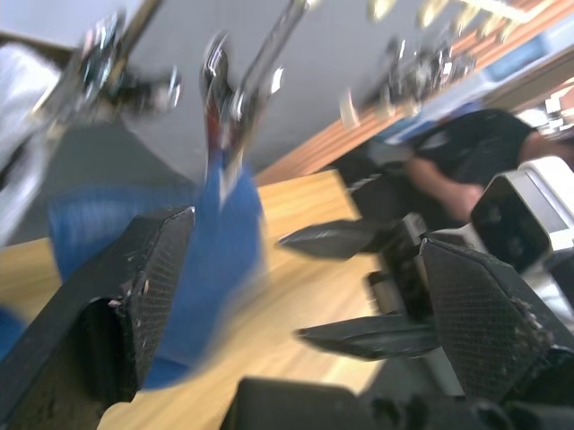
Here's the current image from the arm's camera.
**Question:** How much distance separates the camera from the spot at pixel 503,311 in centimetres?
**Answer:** Its depth is about 6.9 cm.

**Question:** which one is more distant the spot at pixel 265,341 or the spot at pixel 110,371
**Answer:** It would be the spot at pixel 265,341.

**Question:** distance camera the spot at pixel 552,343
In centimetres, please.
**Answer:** Roughly 5.9 cm.

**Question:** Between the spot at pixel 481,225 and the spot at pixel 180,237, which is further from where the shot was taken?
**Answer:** The spot at pixel 481,225 is further.

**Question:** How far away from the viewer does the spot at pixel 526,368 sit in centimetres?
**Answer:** Close to 6.2 cm.

